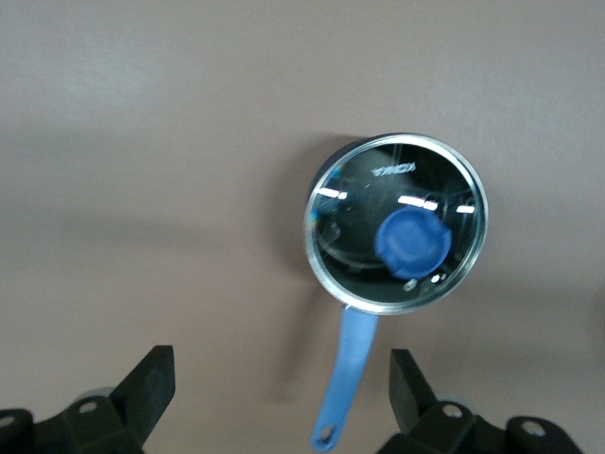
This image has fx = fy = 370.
Input: Tell me the sideways offset of the handle near x=344, y=383 relative to the end effector.
[1] left 5.0cm
[2] right 5.0cm
Output: 2
Input: The handle near x=344, y=383: how far in front of the fingers, along the direction the hand points?
[1] 9.9cm
[2] 6.9cm
[3] 14.1cm
[4] 20.2cm
Output: 4
Input: Find the distance between the lid near x=350, y=203 and the camera.
[1] 10.0cm
[2] 5.1cm
[3] 19.4cm
[4] 38.0cm
Output: 4
Input: In the wrist image, what vertical offset does the lid near x=350, y=203 have from the end effector's pointing axis?
[1] up 7.1cm
[2] down 7.1cm
Output: 1
Input: left/right distance from the fingertips to the lid near x=350, y=203
[1] right 5.6cm
[2] left 5.6cm
Output: 1
